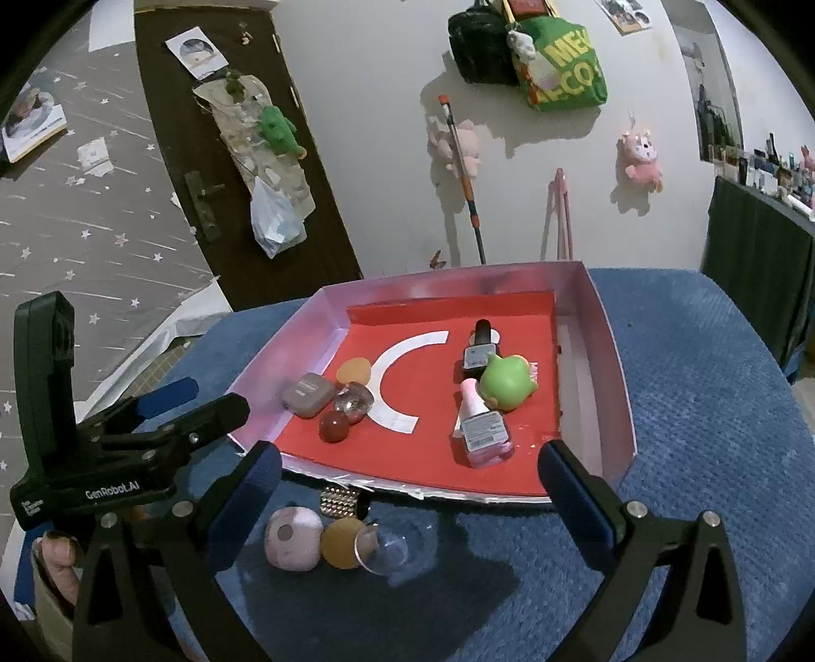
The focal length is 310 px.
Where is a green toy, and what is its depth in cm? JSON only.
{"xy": [507, 382], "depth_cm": 22.6}
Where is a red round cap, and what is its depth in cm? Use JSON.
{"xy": [342, 415], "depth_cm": 26.3}
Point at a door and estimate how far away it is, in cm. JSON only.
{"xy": [214, 168], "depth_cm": 77.9}
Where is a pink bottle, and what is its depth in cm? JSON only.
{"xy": [479, 425], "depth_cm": 21.6}
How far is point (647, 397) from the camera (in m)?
0.203
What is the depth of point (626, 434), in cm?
13.1
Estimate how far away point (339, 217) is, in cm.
146.4
